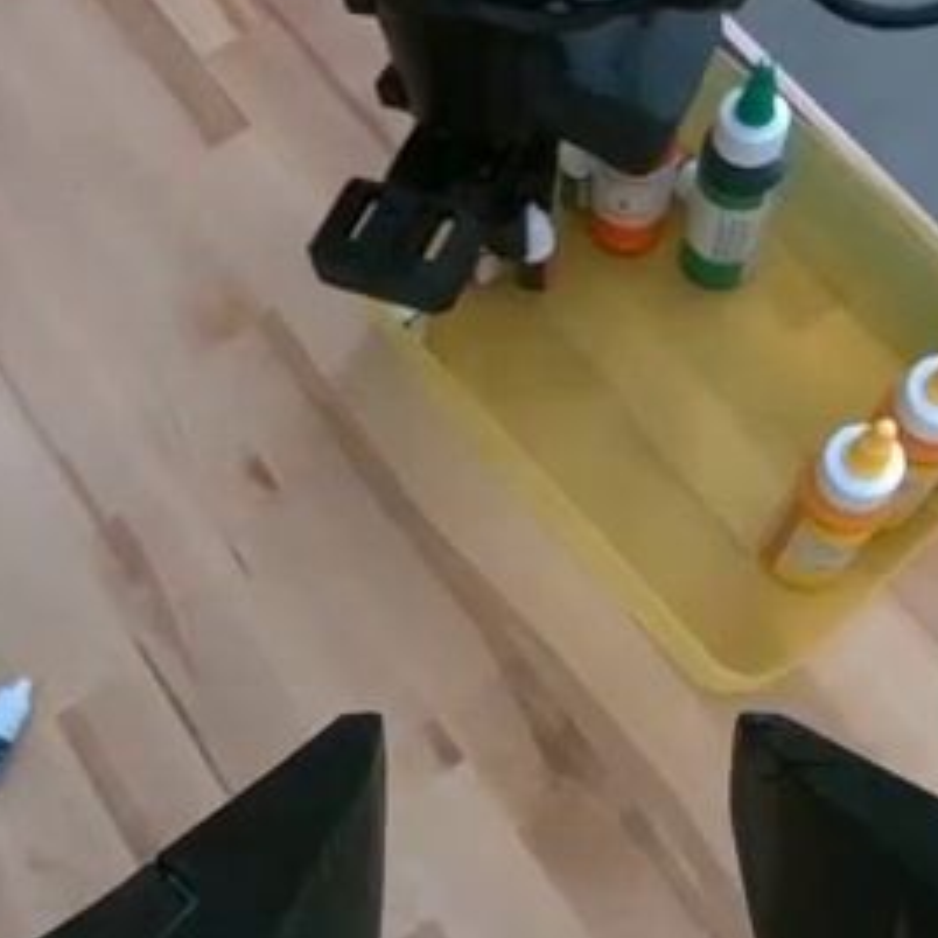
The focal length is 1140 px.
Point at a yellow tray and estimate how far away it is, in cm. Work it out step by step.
Location: (656, 393)
Opposite edges: (557, 525), (913, 210)
Size in the image = √((913 − 557)² + (525 − 210)²) = 475 px
Physical size ≈ 20.6 cm
Distance = focal length × physical size / size in the image = 1140 × 20.6 / 475 = 49.4 cm
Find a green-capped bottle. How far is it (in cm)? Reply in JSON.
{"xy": [740, 166], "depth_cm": 44.0}
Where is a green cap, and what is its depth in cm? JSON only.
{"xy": [754, 99], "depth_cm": 42.2}
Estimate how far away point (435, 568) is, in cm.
48.3
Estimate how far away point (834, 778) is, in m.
0.09
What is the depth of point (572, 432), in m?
0.50
